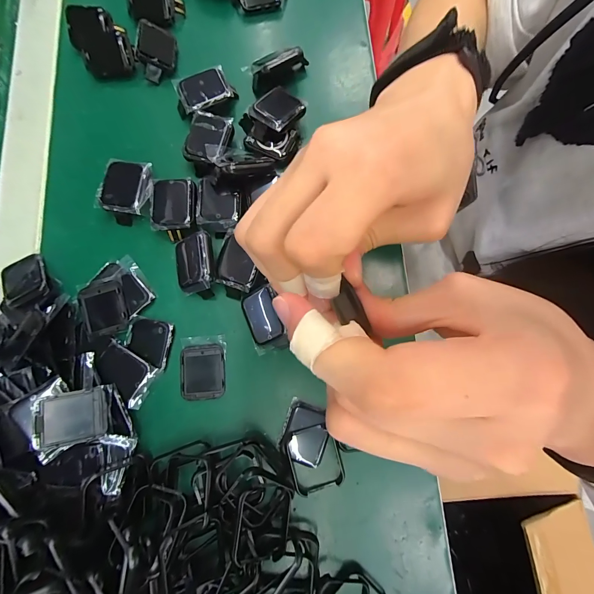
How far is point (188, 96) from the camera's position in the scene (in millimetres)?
265

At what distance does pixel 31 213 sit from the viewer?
0.857ft

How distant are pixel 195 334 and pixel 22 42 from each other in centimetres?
34.0

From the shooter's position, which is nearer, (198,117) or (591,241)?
(591,241)

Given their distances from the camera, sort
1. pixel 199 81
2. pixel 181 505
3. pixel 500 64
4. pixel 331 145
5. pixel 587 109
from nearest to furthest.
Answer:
pixel 331 145 → pixel 587 109 → pixel 181 505 → pixel 500 64 → pixel 199 81

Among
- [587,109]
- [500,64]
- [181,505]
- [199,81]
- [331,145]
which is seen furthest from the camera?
[199,81]

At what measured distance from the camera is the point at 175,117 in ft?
0.93

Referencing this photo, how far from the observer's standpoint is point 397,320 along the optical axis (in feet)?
0.42

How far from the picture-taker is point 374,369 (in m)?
0.08

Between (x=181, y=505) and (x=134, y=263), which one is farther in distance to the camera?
(x=134, y=263)

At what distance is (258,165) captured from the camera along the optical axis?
239 millimetres

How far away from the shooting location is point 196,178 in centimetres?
26.7

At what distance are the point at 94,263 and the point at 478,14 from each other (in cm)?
33.5

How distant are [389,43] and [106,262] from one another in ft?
3.92

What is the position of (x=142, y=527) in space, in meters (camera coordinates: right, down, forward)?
(-0.103, 0.153, 0.205)

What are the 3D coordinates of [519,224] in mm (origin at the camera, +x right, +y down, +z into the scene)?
(158, -52, 219)

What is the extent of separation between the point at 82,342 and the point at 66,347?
0.01m

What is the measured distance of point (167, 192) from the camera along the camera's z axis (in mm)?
248

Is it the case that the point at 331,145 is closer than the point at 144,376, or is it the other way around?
the point at 331,145

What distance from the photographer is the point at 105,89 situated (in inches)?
11.43

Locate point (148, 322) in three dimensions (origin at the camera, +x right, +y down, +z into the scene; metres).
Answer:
(-0.116, 0.020, 0.240)

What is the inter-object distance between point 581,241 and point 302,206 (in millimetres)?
170

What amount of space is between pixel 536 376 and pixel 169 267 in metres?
0.24
